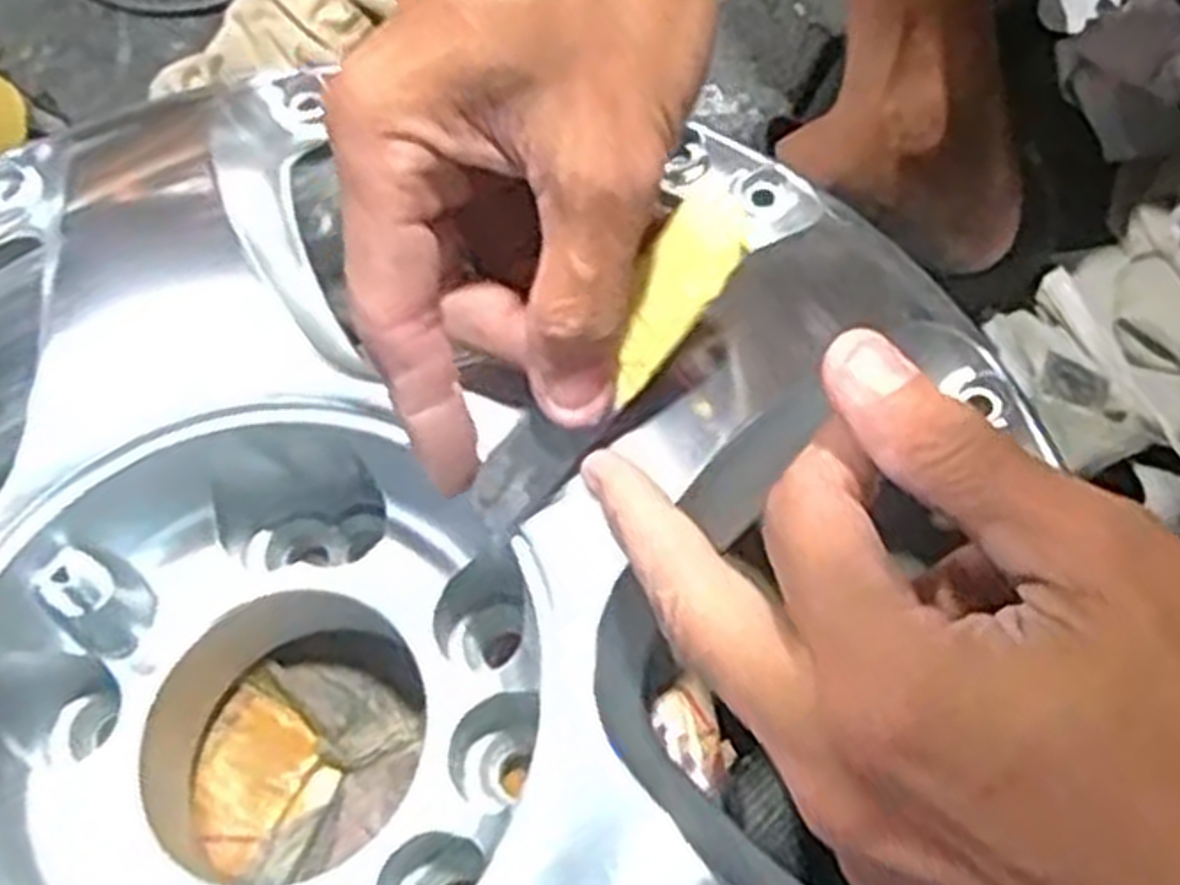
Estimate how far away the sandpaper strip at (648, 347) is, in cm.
30.5
